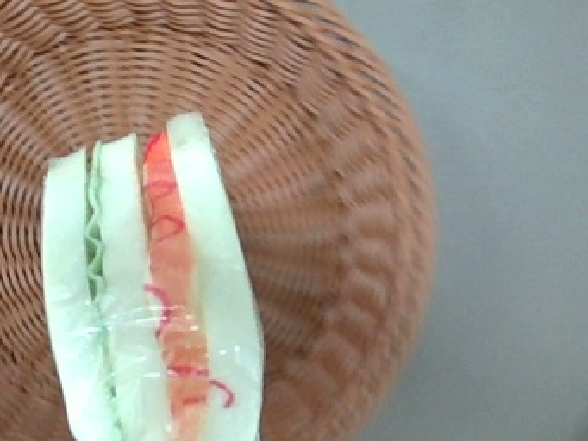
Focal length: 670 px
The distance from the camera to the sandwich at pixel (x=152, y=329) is 147 mm.
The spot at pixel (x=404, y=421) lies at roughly 396 mm from the camera.
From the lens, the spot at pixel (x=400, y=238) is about 324 mm away.
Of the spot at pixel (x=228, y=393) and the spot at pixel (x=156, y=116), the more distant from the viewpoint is the spot at pixel (x=156, y=116).
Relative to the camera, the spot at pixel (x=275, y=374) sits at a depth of 371 mm.
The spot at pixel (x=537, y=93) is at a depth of 374 mm.
